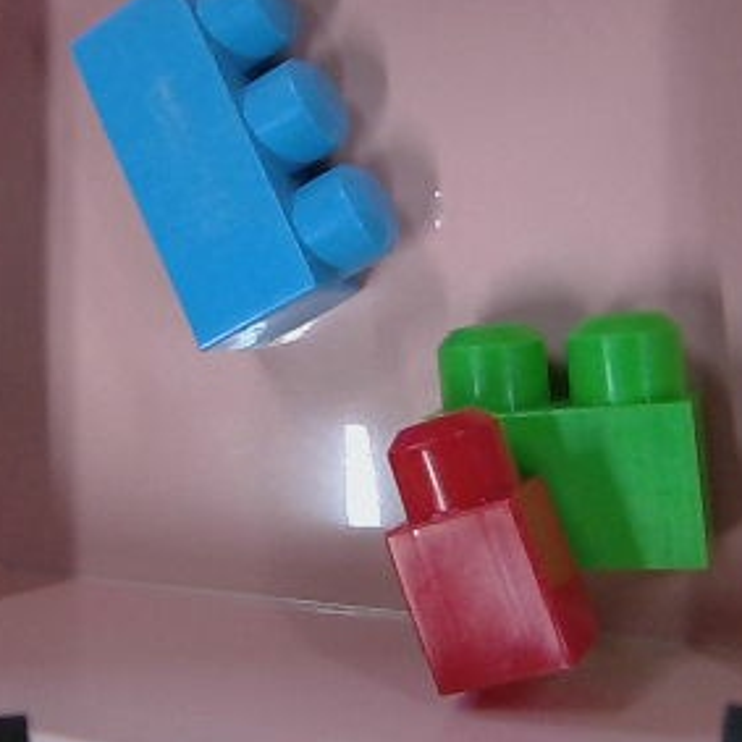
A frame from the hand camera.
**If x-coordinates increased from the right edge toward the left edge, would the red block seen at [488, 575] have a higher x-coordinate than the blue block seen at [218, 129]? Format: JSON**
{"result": "no"}

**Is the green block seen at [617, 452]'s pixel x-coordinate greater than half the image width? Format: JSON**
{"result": "yes"}

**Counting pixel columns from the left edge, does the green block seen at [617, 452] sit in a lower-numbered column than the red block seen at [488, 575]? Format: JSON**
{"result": "no"}

